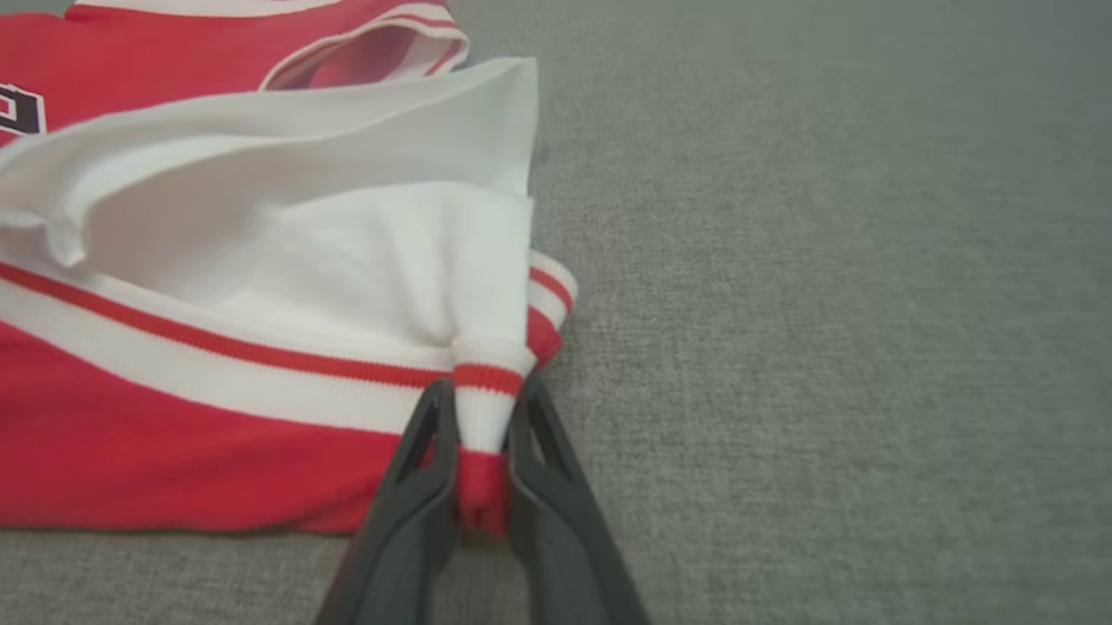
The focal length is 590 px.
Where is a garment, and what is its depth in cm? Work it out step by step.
Pixel: (137, 333)
Edges: (139, 110), (145, 527)
Size in the image = √((145 - 139)² + (527 - 110)²) = 417 px
Physical size ≈ 7.9 cm
Distance = focal length · physical size / size in the image = 590 · 7.9 / 417 = 11.2 cm
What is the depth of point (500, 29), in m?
0.216
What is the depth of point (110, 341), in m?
0.116
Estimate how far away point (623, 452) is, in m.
0.106
